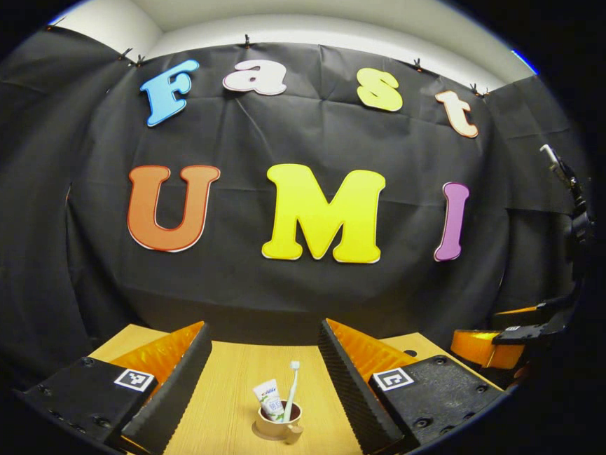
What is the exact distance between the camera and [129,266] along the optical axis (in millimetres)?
529

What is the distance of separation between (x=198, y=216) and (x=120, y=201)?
287 mm

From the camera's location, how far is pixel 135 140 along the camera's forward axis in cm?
53.8

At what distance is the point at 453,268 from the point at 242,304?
749 millimetres

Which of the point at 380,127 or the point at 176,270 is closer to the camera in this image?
the point at 176,270

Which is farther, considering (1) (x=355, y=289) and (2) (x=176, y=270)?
(1) (x=355, y=289)

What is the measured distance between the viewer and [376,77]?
25.51 inches

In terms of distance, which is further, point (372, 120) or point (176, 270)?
point (372, 120)

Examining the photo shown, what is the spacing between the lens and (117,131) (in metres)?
0.500

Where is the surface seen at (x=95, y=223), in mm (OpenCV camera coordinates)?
(-650, -21, 486)

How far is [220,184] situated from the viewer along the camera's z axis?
585 mm

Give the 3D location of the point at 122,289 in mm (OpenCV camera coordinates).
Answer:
(-571, 226, 520)

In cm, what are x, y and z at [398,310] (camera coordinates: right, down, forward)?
(33.1, 30.8, 66.5)

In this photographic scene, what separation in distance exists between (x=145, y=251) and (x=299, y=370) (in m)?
0.602

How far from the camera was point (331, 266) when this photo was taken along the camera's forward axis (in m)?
0.630

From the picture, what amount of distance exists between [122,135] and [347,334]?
0.850 metres

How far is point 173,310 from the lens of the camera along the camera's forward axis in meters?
0.553

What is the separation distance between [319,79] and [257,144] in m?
0.368

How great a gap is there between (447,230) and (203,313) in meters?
0.845

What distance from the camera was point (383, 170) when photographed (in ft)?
2.135

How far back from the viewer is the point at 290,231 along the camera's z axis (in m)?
0.609
